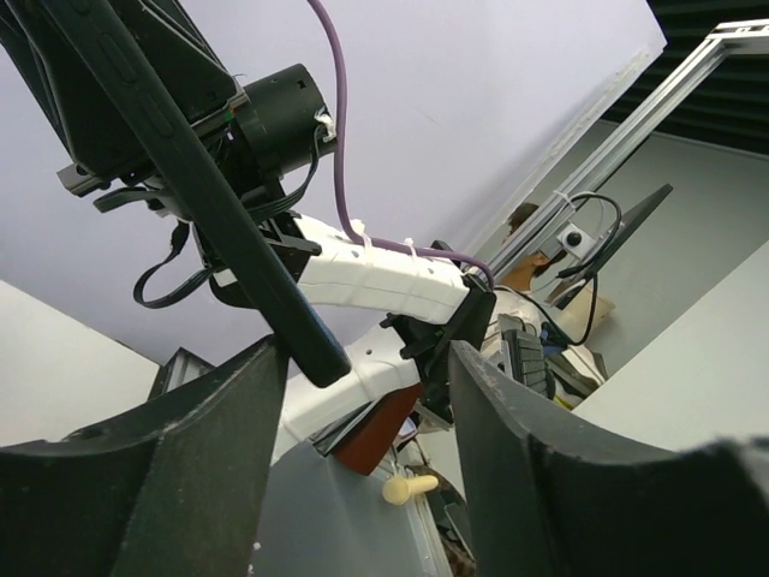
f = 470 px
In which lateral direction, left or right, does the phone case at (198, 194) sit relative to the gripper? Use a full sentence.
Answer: In this image, the phone case at (198, 194) sits on the gripper's left.
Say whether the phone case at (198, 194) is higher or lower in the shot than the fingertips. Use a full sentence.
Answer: The phone case at (198, 194) is higher in the shot.
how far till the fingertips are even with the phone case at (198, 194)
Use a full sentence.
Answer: Only counting the approach direction, the phone case at (198, 194) is forward of the fingertip plane by 12 mm.
